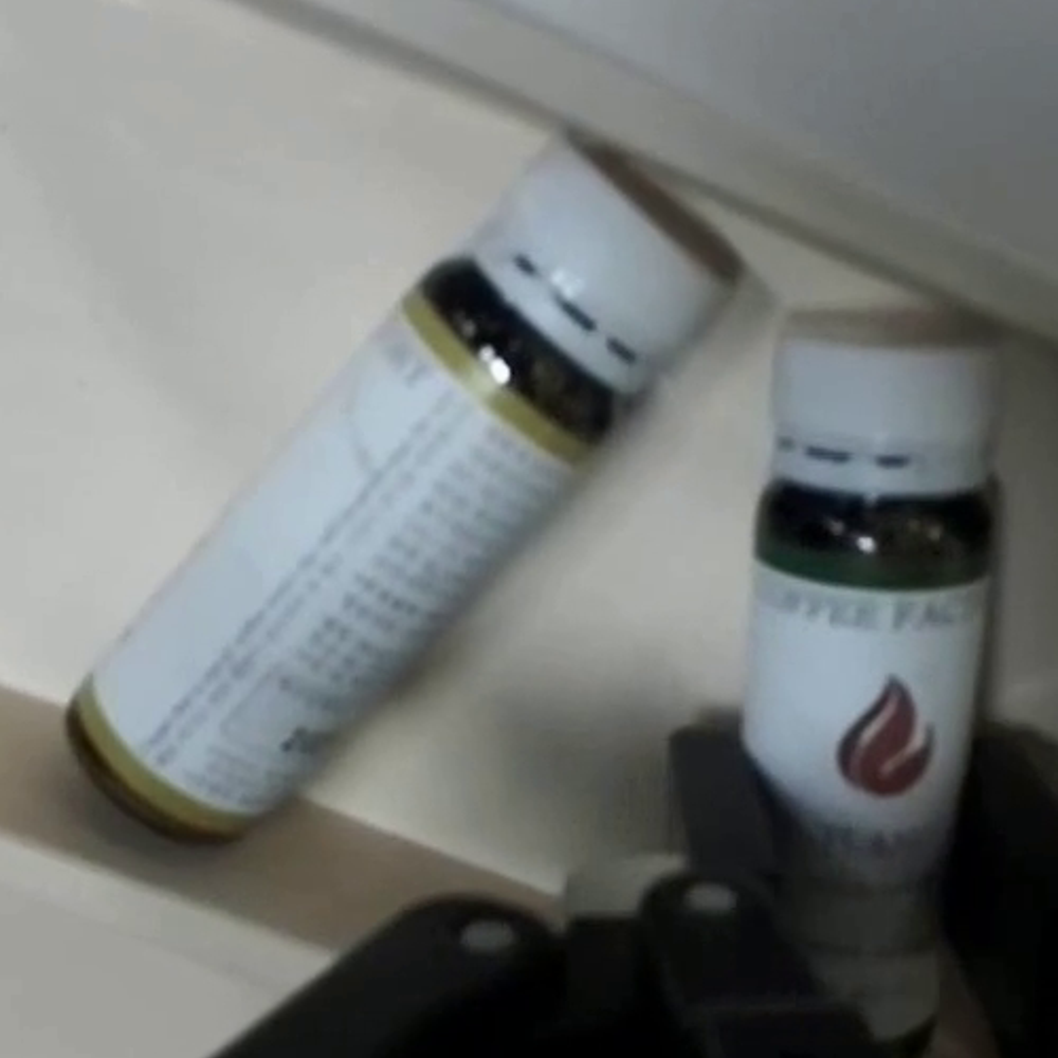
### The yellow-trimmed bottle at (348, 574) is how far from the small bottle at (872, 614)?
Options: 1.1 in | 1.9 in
1.9 in

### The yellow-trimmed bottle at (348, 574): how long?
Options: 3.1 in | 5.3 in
3.1 in

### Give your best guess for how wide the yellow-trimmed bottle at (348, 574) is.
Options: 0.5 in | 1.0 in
1.0 in

